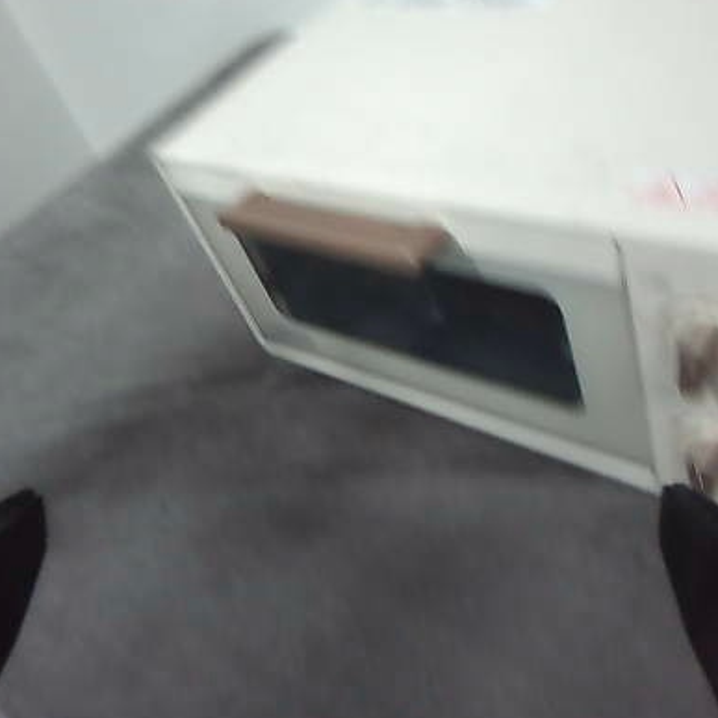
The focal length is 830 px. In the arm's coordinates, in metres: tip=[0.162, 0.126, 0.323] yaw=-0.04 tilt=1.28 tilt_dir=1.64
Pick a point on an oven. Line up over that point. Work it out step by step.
Oven: pixel (577, 95)
Going straight down, the gripper lands: below the image
Gap right in the image ≈ 0.075 m
Gap up in the image ≈ 0.287 m
Image right, in the arm's axes = (cos(yaw), sin(yaw)) = (cos(-0.04), sin(-0.04)) = (0.999, -0.040)
Image up, in the arm's axes = (-sin(yaw), cos(yaw)) = (0.040, 0.999)
Move = gap right × image right + gap up × image up = 0.075 × (0.999, -0.040) + 0.287 × (0.040, 0.999) = (0.086, 0.284) m
Target = tip + move = (0.162, 0.126) + (0.086, 0.284) = (0.248, 0.410) m
Length of the move = √(0.086² + 0.284²) = 0.297 m
Lined up before moving (within 0.02 m)? 0.297 ≥ 0.02, so no
